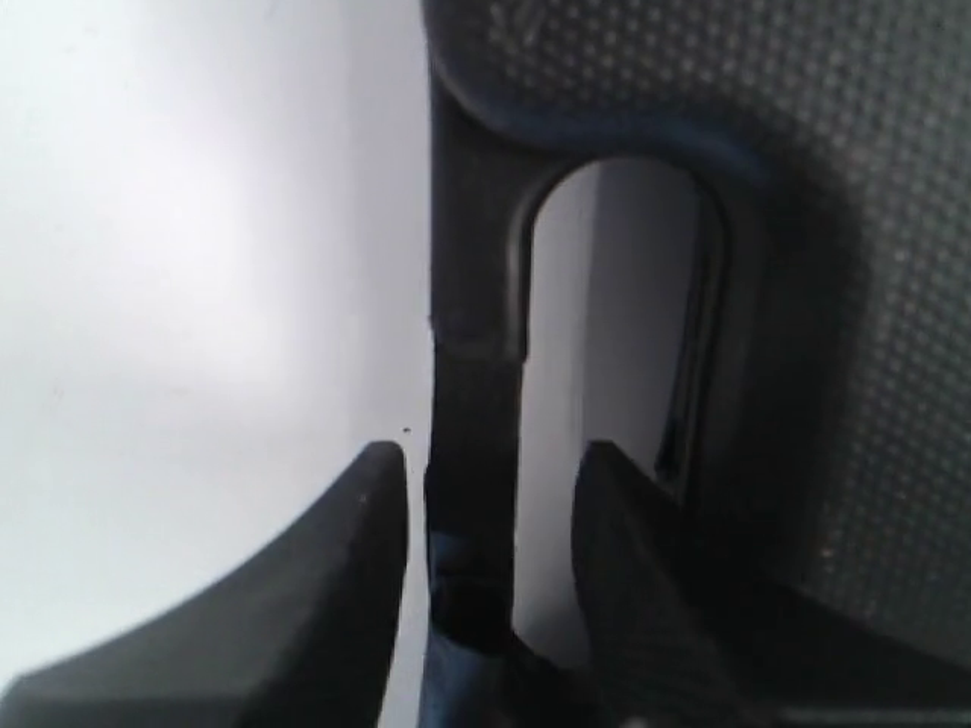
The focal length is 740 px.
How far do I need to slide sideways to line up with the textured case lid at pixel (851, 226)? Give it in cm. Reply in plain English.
In the left-right direction, the textured case lid at pixel (851, 226) is displaced from the claw by 3.6 cm right.

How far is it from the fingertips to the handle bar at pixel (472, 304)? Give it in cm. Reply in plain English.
Distance from the claw tips to the handle bar at pixel (472, 304) is estimated at 4.0 cm.

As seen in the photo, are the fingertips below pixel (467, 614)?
No.

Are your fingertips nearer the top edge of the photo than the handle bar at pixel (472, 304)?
No.

